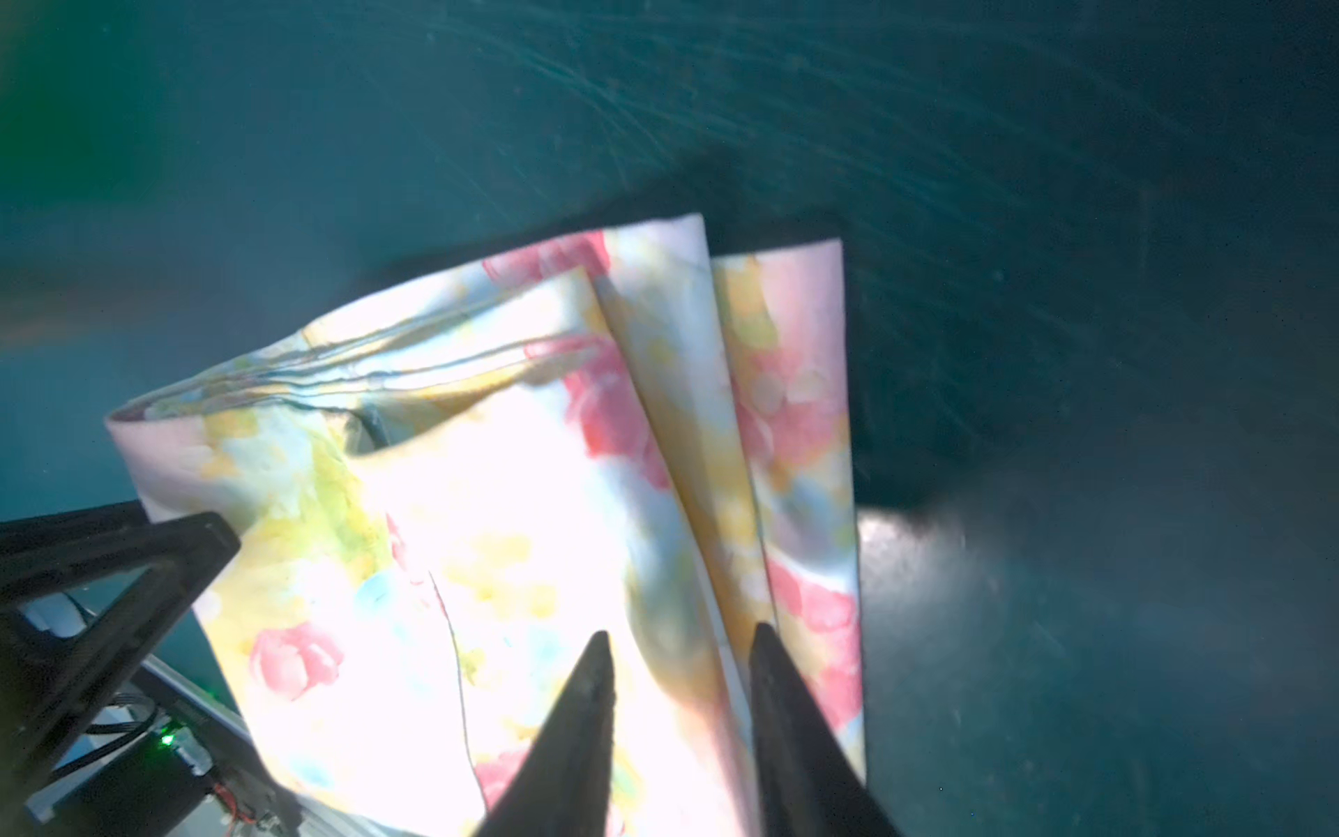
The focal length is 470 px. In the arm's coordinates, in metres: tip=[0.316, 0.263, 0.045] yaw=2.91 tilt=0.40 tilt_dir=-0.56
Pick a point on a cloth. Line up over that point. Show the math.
Cloth: at (485, 466)
Going straight down, the gripper lands at: (699, 657)
Error right in the image ~ -0.053 m
Error up in the image ~ 0.031 m
Image right, in the arm's axes = (cos(yaw), sin(yaw)) = (cos(2.91), sin(2.91)) = (-0.973, 0.230)
Image up, in the arm's axes = (-sin(yaw), cos(yaw)) = (-0.230, -0.973)
Move = error right * image right + error up * image up = -0.053 * (-0.973, 0.230) + 0.031 * (-0.230, -0.973) = (0.044, -0.042) m
Goal = tip + move = (0.316, 0.263) + (0.044, -0.042) = (0.360, 0.221) m
Distance to move = sqrt(0.044**2 + (-0.042)**2) = 0.061 m
Lined up to begin with (within 0.02 m)? 0.061 >= 0.02, so no
